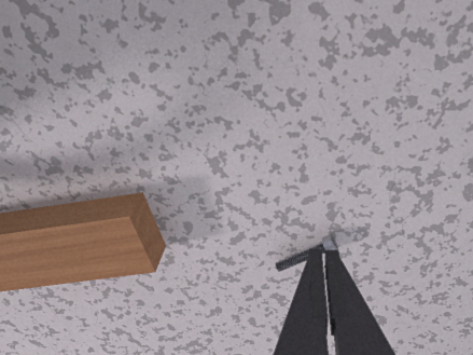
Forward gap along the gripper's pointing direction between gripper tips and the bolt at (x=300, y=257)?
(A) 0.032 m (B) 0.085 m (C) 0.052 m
A
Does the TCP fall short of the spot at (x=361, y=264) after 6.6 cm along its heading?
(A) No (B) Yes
A
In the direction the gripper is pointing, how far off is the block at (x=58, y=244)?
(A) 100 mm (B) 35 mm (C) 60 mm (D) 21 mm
D
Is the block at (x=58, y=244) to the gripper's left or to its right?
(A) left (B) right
A
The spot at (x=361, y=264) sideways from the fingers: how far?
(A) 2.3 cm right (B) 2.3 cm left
A
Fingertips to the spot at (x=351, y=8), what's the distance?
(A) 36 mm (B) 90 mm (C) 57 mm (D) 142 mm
B
